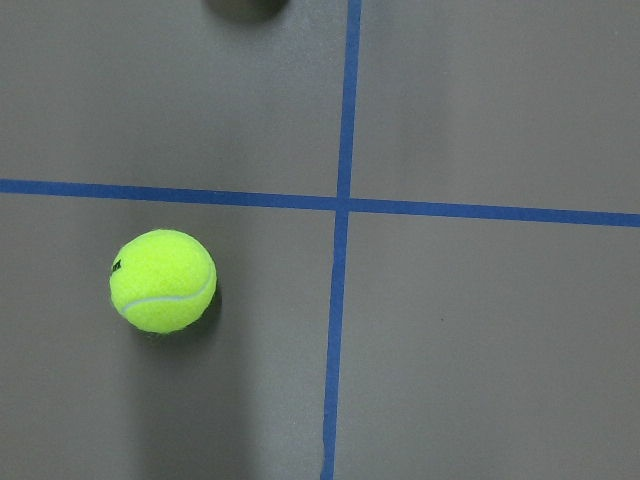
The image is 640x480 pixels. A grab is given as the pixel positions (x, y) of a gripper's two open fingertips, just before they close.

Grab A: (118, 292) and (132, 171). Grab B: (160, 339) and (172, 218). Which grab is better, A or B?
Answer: B

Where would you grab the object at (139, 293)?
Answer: [[142, 218], [193, 339]]

